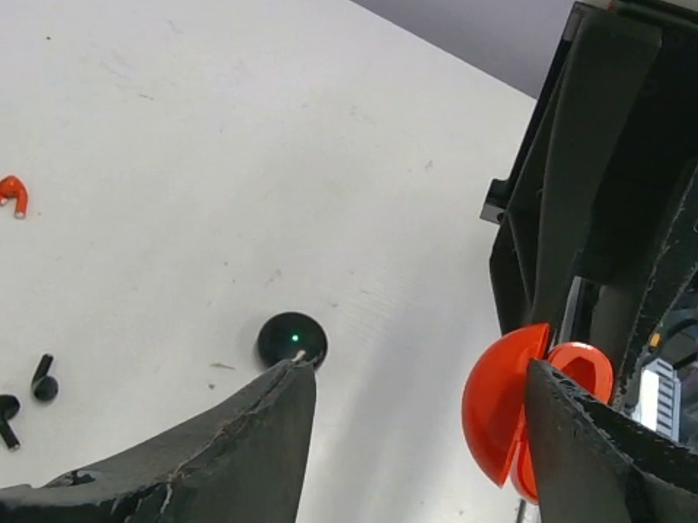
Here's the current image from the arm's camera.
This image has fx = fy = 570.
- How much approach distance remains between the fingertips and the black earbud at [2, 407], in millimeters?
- Around 77 millimeters to go.
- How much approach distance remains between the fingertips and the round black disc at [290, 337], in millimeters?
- Around 154 millimeters to go.
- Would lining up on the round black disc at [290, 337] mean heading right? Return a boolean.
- False
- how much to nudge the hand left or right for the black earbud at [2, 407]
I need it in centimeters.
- 23.9 centimeters to the left, approximately.
